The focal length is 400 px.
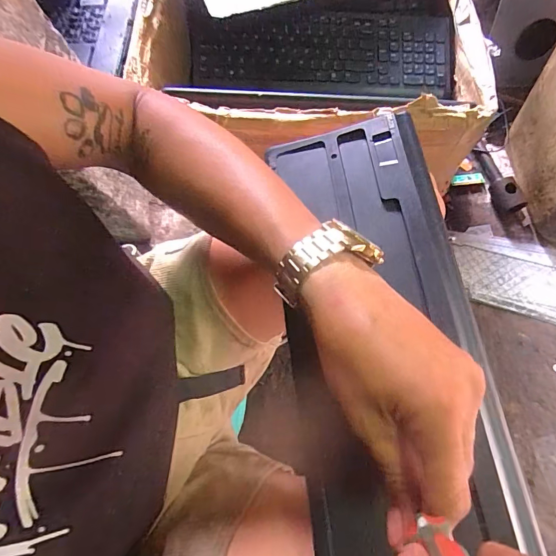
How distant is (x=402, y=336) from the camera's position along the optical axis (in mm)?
199

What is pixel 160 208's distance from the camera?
0.851 metres

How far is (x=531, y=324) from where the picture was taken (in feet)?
2.408

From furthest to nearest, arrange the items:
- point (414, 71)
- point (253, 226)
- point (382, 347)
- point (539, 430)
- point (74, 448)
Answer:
point (539, 430) → point (414, 71) → point (74, 448) → point (253, 226) → point (382, 347)

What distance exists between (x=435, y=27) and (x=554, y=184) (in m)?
0.360

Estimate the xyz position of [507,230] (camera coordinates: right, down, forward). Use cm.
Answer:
(50.2, -10.5, 78.1)

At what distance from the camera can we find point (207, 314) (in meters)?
0.441

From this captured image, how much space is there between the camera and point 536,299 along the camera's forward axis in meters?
0.738

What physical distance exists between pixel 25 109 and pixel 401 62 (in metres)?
0.552

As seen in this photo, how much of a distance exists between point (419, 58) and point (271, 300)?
485 mm

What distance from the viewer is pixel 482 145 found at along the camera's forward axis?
819mm

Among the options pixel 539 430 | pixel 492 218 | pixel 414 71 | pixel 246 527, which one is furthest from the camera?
pixel 492 218

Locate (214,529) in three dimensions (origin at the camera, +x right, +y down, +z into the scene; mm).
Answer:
(-46, 209, 388)

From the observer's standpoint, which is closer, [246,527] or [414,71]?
[246,527]

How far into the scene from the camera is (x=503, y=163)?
0.823m

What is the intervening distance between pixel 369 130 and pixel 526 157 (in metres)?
0.588

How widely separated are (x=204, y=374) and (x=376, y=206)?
0.283m

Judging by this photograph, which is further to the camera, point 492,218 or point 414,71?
point 492,218

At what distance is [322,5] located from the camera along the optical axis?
580 mm

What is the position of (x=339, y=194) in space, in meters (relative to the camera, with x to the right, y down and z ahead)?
(0.058, -0.079, 0.351)

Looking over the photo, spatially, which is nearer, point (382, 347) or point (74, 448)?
point (382, 347)

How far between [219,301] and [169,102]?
196mm

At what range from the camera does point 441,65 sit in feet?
1.924
